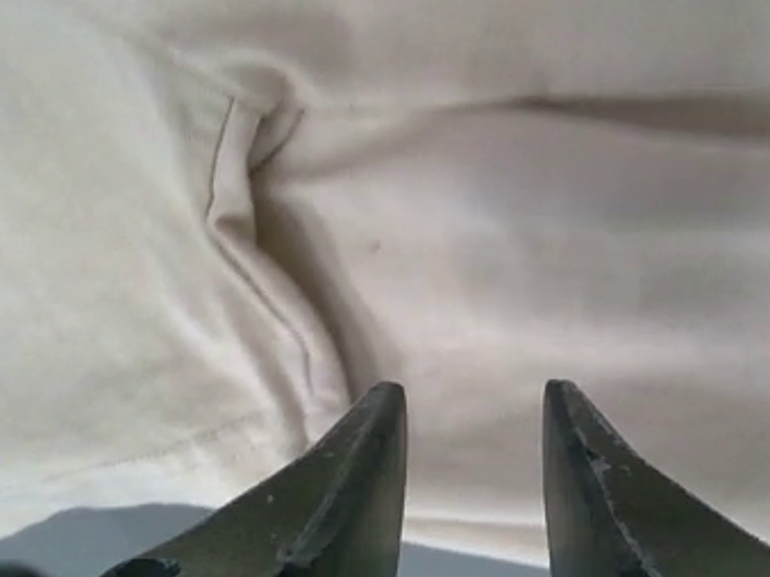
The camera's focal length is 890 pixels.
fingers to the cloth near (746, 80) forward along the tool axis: 0.03 m
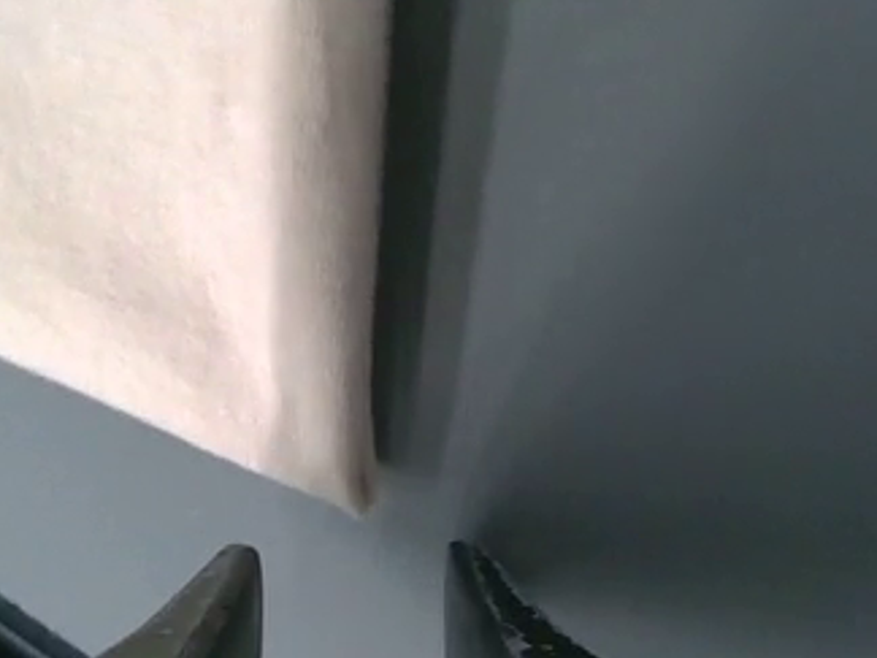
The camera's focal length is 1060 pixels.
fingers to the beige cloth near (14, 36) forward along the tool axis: 0.05 m
